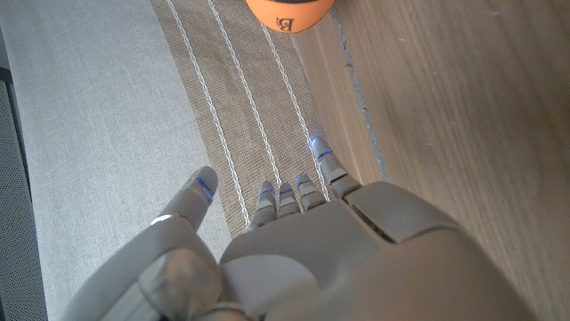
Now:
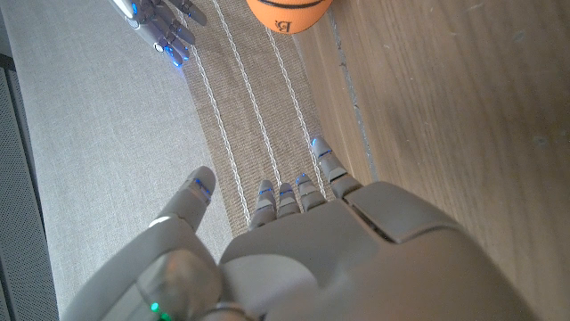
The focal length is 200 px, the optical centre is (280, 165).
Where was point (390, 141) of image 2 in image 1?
[406, 145]
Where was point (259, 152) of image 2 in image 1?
[261, 161]
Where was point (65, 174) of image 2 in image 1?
[60, 187]
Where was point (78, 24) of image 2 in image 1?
[76, 35]
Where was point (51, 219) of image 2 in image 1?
[44, 235]
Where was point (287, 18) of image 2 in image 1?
[289, 14]
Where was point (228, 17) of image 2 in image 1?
[227, 24]
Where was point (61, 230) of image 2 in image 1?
[55, 246]
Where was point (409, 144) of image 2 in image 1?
[431, 147]
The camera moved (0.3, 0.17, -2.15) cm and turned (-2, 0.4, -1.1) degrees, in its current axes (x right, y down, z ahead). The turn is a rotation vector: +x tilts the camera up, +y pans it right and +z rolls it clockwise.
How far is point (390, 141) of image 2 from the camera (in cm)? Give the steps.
Match in image 1: (406, 145)
Lens distortion: small
Corrected for the turn = (406, 145) rotated by (2, -0.4, 1.1) degrees = (405, 140)
Parallax in x = 405 - 390 = 15 px
Pixels from centre = 405 - 280 = 125 px
Depth = (focal length · move right - pixels from centre · move ahead) / parallax = (200 · 0.3 - 125 · (-2.15)) / 15 = (60 - (-268.75)) / 15 = 328.75 / 15 = 21.9 cm
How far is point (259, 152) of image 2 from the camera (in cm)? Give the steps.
Match in image 1: (261, 161)
Lens distortion: small
Corrected for the turn = (261, 161) rotated by (2, -0.4, 1.1) degrees = (260, 154)
Parallax in y = 154 - 152 = 2 px, too small to triangulate
Depth ≈ 52.5 cm
